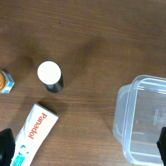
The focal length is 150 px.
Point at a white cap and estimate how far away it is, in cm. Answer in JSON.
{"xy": [49, 76], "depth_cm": 19.7}
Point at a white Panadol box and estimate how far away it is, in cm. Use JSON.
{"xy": [36, 131], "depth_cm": 26.3}
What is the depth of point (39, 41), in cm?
30.8
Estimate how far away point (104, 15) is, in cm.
33.2
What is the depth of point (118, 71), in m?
0.33
